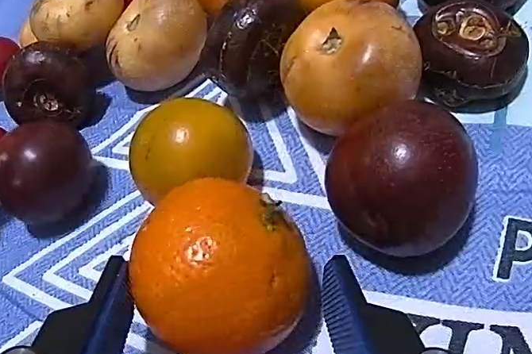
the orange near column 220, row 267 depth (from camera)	9.9 cm.
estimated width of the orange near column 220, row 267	4.2 cm.
